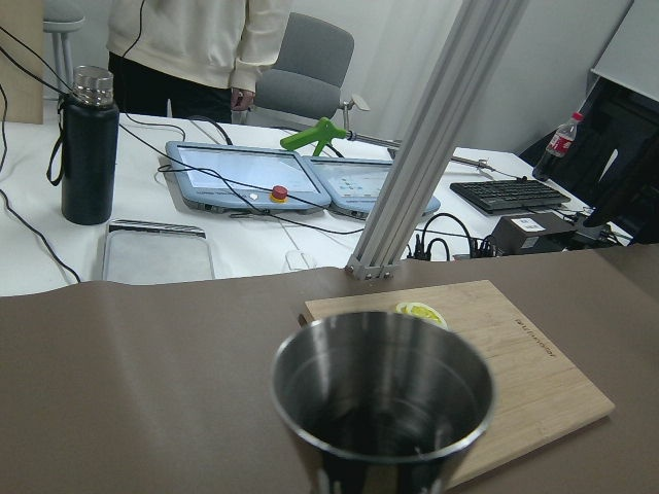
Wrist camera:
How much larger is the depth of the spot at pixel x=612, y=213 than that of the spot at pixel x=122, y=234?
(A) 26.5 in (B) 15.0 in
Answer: (B)
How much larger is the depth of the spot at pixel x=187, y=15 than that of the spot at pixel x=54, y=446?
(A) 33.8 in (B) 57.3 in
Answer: (A)
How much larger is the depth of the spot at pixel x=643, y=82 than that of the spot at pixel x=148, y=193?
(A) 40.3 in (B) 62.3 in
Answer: (B)
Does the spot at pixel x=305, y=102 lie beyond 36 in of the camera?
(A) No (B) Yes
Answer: (B)
